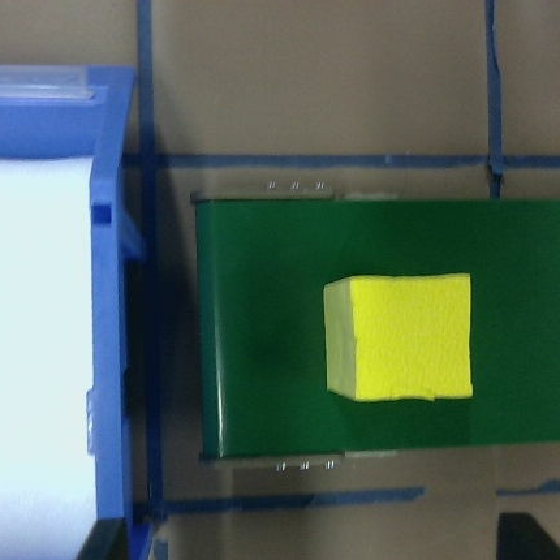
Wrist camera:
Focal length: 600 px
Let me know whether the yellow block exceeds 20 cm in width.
no
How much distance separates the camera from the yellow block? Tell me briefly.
The yellow block lies at roughly 30.0 cm from the camera.
